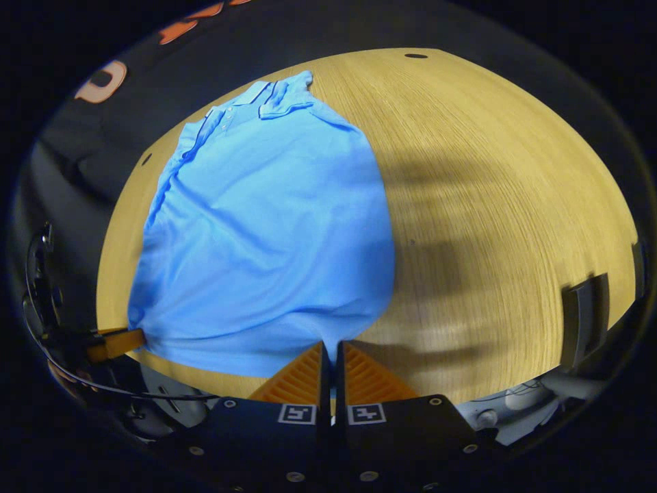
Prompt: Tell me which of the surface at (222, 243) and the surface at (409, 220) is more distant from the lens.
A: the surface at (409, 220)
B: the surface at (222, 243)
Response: B

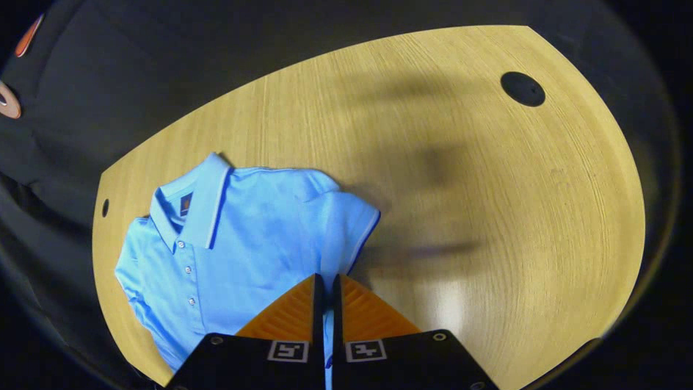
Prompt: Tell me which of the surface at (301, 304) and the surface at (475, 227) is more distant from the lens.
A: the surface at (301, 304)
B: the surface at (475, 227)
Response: B

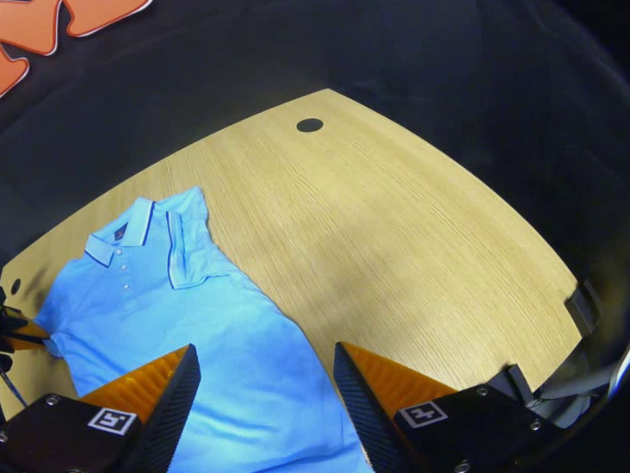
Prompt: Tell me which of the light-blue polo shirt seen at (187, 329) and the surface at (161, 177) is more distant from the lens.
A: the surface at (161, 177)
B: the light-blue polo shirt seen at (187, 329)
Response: A

